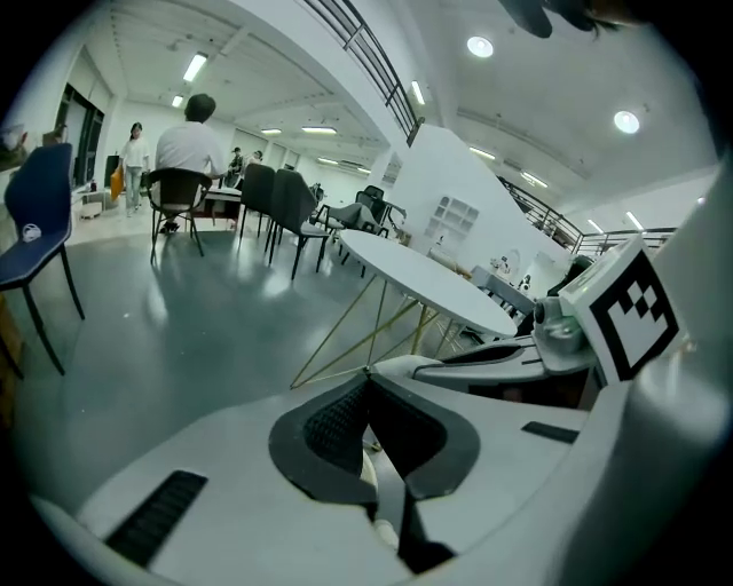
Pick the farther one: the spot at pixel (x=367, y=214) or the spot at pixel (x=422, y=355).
Probably the spot at pixel (x=367, y=214).

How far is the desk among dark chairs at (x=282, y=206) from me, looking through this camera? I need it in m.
1.19 meters.

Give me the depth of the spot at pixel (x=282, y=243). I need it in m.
2.08 meters, roughly.

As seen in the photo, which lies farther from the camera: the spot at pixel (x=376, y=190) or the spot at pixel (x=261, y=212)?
The more distant is the spot at pixel (x=376, y=190).

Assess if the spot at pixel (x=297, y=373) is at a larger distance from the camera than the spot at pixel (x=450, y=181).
Nope.

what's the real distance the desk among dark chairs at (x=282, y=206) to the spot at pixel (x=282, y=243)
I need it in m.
Estimated: 1.00 meters.

